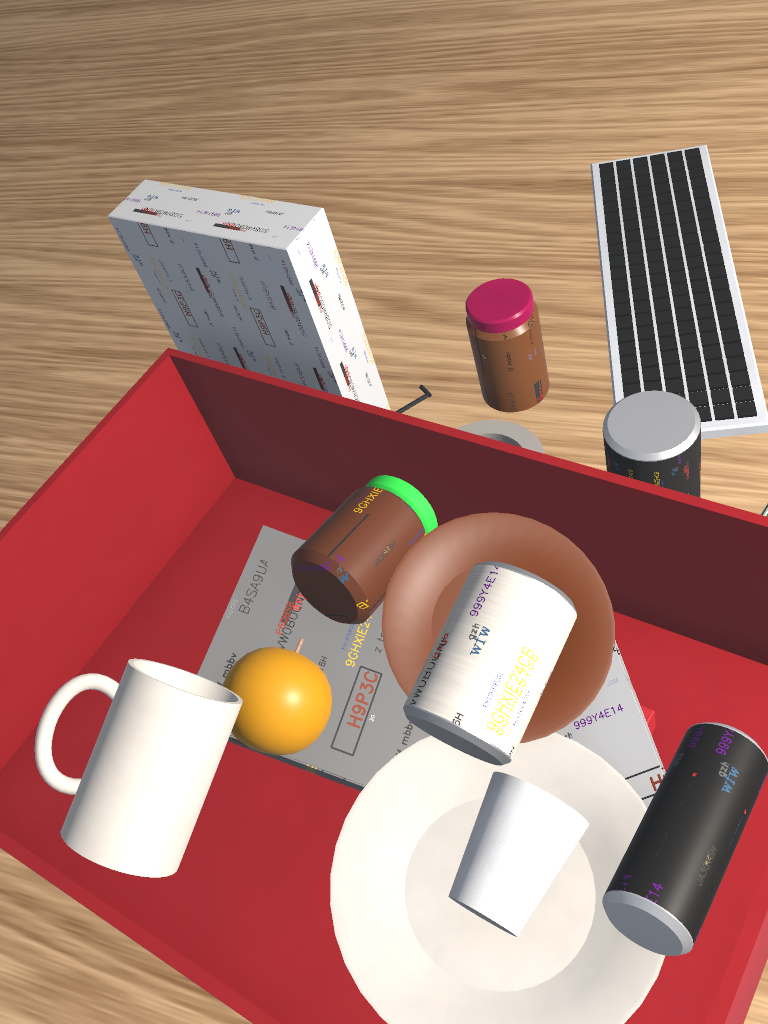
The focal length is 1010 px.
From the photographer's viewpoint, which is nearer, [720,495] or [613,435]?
[613,435]

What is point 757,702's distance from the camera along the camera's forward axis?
0.735m

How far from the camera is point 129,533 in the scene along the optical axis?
90.3 centimetres

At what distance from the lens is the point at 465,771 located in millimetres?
676

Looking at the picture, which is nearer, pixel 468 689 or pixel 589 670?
pixel 468 689

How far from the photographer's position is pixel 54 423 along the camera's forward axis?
1132 millimetres

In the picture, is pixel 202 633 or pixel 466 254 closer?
pixel 202 633

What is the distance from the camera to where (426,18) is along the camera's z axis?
1523 mm

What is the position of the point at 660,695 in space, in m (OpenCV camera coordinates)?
(0.207, 0.137, 0.756)

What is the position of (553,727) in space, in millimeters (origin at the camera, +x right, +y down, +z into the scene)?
(112, 143, 668)

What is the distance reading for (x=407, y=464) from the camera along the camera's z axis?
806mm

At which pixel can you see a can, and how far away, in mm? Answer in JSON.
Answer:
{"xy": [655, 441], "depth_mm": 770}

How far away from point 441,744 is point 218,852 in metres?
0.209

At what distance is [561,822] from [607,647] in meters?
0.136

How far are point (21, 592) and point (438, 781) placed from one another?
378 mm

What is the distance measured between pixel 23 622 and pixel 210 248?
0.340 metres

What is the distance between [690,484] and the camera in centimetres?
79.9

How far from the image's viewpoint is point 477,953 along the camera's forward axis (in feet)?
2.013
